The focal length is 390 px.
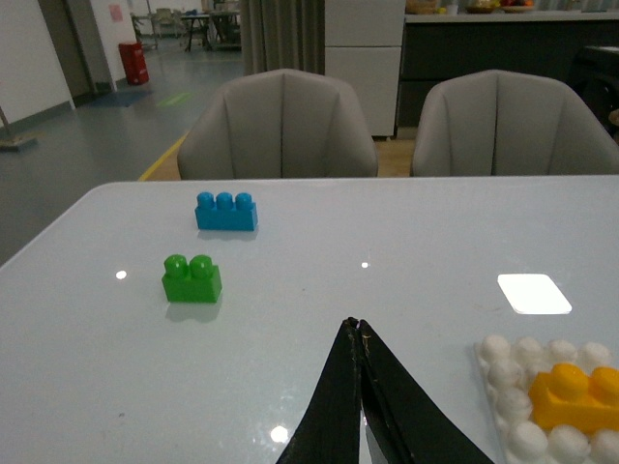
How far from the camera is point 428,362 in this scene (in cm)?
40.4

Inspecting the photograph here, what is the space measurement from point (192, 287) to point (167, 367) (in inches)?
4.04

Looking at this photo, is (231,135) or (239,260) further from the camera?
(231,135)

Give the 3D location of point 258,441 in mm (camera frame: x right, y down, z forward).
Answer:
(-44, 177, 334)

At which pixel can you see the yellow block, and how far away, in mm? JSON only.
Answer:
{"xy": [578, 396], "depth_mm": 302}

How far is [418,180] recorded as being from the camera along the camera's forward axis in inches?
32.84

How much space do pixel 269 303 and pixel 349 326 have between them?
40.4 centimetres

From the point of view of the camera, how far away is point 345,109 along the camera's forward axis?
902 millimetres

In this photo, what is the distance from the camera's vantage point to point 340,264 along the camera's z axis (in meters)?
0.562

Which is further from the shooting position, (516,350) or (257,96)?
(257,96)

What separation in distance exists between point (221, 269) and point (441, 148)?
24.00 inches

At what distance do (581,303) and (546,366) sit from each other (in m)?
0.171

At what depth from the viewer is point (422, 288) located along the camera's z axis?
0.511 meters

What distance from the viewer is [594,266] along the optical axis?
54.4 cm

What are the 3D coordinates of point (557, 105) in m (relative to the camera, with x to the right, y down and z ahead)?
(0.578, -0.308, 0.892)

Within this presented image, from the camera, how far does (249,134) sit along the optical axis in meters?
0.947

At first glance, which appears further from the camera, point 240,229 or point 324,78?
point 324,78

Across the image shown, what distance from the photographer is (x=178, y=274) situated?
46.7cm
